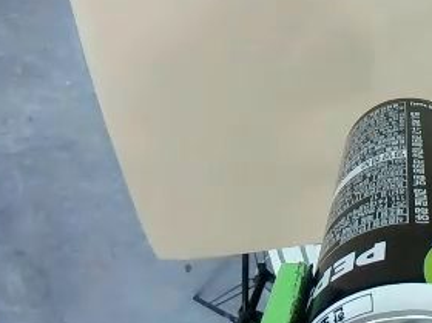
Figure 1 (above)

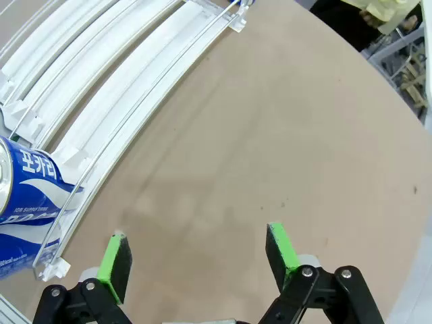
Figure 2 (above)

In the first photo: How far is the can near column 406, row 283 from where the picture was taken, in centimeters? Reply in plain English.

It's 10.7 cm away.

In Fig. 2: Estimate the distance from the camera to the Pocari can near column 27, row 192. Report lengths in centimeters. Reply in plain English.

10.9 cm, roughly.

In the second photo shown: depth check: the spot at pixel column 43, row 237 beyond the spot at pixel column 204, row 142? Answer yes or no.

no

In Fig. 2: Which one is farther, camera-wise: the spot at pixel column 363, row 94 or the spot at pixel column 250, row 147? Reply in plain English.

The spot at pixel column 363, row 94, by depth.

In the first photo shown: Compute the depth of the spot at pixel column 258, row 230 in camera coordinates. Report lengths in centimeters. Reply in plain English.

It's about 52.2 cm away.

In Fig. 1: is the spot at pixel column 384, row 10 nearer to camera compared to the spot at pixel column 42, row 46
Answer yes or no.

yes

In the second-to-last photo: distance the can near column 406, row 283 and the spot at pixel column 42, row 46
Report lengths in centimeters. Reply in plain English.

Roughly 158.5 cm in a straight line.

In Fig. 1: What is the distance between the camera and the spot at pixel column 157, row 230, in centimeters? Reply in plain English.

About 55.7 cm.

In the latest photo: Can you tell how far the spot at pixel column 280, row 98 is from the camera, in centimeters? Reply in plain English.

About 29.1 cm.

